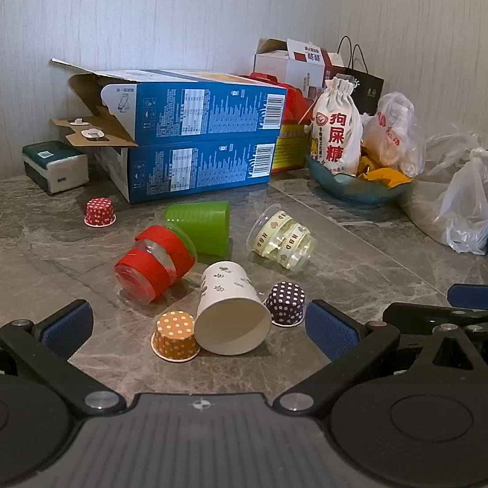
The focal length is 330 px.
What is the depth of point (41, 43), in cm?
53.4
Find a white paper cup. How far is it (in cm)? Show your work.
Location: (233, 321)
Edge pixels: (199, 303), (270, 316)
Size in the image = √((270 − 199)² + (316 − 303)²) = 72 px
Physical size ≈ 6.4 cm
Depth = focal length × physical size ÷ size in the image = 330 × 6.4 ÷ 72 = 29.3 cm
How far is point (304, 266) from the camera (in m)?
0.431
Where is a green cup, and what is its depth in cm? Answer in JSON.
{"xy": [204, 221], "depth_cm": 40.3}
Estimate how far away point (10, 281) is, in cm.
35.5
